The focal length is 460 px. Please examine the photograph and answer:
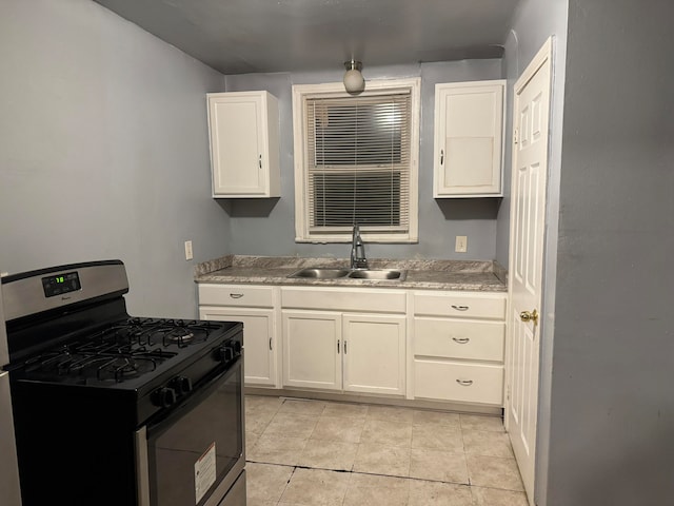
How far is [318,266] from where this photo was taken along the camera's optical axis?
3533mm

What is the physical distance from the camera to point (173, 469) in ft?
4.48

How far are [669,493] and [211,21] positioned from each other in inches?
114

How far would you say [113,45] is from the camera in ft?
7.45

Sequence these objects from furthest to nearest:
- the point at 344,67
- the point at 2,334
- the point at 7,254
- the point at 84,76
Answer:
the point at 344,67
the point at 84,76
the point at 7,254
the point at 2,334

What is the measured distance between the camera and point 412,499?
6.95ft

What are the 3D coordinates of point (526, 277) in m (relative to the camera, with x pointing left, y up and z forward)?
(-0.88, -0.12, 2.16)

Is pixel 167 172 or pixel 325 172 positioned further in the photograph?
pixel 325 172

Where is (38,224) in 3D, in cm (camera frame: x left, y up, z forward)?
(119, 12, 185)

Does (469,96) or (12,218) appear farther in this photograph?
(469,96)

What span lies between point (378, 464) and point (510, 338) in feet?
3.32

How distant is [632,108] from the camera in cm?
156

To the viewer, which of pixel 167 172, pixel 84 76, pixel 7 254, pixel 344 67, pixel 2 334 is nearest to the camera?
pixel 2 334

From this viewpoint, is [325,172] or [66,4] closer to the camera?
[66,4]

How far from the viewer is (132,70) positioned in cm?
242

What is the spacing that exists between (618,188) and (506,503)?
1.45 metres

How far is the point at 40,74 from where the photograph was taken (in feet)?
6.11

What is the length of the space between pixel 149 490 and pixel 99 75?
6.08 feet

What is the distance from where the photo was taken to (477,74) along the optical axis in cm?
318

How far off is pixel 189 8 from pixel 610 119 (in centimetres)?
193

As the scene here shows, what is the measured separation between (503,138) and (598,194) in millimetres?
1409

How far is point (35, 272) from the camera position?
5.11 ft

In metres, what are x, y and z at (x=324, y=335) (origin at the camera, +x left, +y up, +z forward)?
(0.08, -0.54, 3.02)
